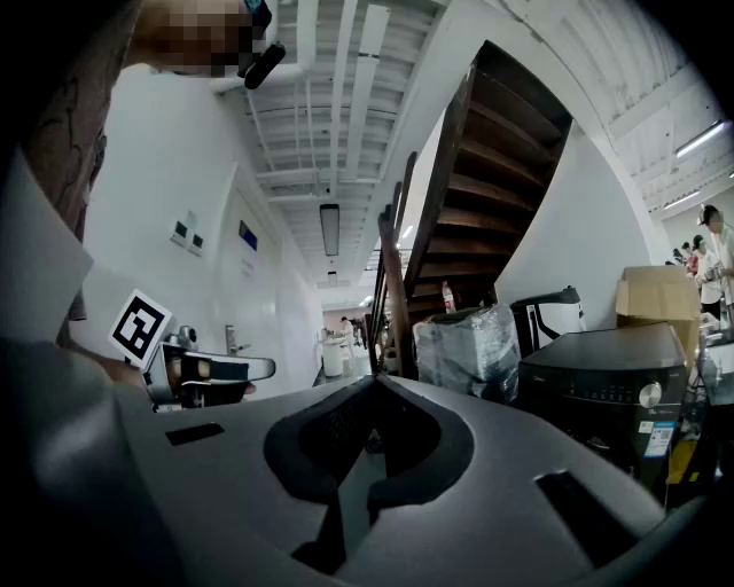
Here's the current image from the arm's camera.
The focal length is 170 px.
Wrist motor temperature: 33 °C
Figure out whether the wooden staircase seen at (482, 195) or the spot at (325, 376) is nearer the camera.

The wooden staircase seen at (482, 195).

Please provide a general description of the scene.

The photo shows a white-walled indoor space with an exposed ceiling, a closed door on the left and dark stairs rising near the centre. Packaged items and a black appliance stand on the right, and several people are visible in the background. Part of a gripper fills the foreground, and another device bearing a black-and-white square marker is visible at the left.

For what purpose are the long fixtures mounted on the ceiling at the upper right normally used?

Lighting the room.

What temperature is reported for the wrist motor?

33 °C.

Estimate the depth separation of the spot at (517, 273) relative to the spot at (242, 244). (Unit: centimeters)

Around 67 cm.

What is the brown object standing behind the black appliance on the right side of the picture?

A cardboard box.

